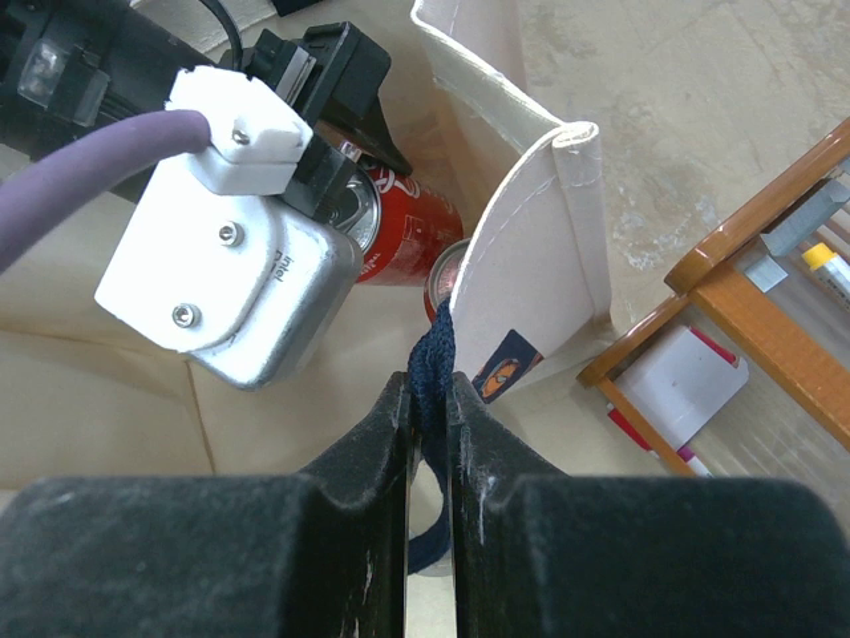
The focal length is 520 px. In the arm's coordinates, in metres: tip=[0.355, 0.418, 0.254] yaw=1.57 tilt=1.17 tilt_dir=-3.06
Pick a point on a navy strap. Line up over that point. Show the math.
Navy strap: at (429, 366)
Spot straight below the gripper: (429, 381)
Gap right in the image ≈ 0.003 m
Gap up in the image ≈ 0.001 m
Image right, in the arm's axes = (cos(yaw), sin(yaw)) = (cos(1.57), sin(1.57)) = (0.001, 1.000)
Image up, in the arm's axes = (-sin(yaw), cos(yaw)) = (-1.000, 0.001)
Move = gap right × image right + gap up × image up = 0.003 × (0.001, 1.000) + 0.001 × (-1.000, 0.001) = (-0.001, 0.003) m
New position = tip + move = (0.355, 0.418) + (-0.001, 0.003) = (0.354, 0.421) m
Distance to move = √((-0.001)² + 0.003²) = 0.003 m
Lined up before the move (within 0.02 m)? 0.003 < 0.02, so yes
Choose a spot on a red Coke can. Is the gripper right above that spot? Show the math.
Red Coke can: at (405, 225)
Spot straight below the gripper: (429, 381)
Gap right in the image ≈ -0.029 m
Gap up in the image ≈ 0.092 m
Image right, in the arm's axes = (cos(yaw), sin(yaw)) = (cos(1.57), sin(1.57)) = (0.001, 1.000)
Image up, in the arm's axes = (-sin(yaw), cos(yaw)) = (-1.000, 0.001)
Move = gap right × image right + gap up × image up = -0.029 × (0.001, 1.000) + 0.092 × (-1.000, 0.001) = (-0.092, -0.029) m
New position = tip + move = (0.355, 0.418) + (-0.092, -0.029) = (0.263, 0.389) m
Distance to move = √((-0.092)² + (-0.029)²) = 0.096 m
Lined up (within 0.02 m)? 0.096 ≥ 0.02, so no
